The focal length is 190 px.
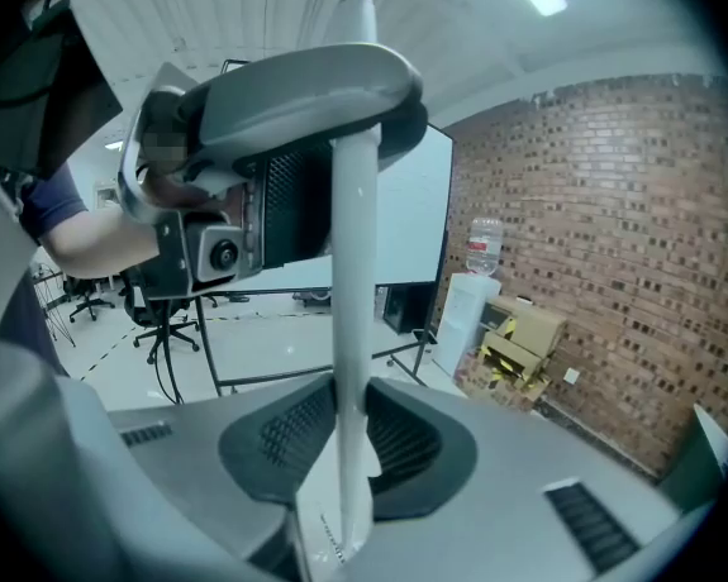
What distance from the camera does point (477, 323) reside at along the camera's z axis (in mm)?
1332

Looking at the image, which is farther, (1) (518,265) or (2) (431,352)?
(2) (431,352)

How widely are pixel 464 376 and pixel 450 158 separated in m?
1.48

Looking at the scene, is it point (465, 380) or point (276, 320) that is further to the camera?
point (276, 320)

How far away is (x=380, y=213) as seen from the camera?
31.39 inches

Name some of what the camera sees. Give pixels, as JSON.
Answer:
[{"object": "pale broom handle", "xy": [355, 285]}]

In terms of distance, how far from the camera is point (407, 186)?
82.0 cm

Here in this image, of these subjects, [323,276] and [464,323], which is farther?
[464,323]

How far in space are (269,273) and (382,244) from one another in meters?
0.51

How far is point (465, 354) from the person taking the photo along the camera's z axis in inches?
52.34

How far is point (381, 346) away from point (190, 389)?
1.64 metres

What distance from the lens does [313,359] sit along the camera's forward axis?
1.58 m

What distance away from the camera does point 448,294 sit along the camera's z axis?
150.6cm

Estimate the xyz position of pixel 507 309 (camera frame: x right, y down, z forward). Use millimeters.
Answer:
(939, 132, 1107)

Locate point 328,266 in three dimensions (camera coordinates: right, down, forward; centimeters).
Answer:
(-14.3, -10.0, 75.9)

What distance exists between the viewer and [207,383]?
1078 mm

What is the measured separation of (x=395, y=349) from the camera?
3.731ft

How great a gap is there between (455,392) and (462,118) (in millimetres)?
2604
